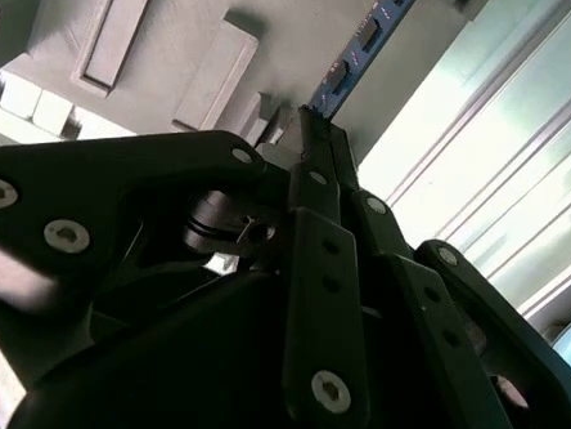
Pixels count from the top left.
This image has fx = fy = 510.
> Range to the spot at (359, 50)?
Roughly 15.6 cm
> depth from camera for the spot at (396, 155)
Roughly 25.4 cm
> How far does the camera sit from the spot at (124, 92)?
Roughly 23.1 cm
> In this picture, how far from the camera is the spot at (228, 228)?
Roughly 11.0 cm
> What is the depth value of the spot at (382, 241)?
Roughly 11.3 cm
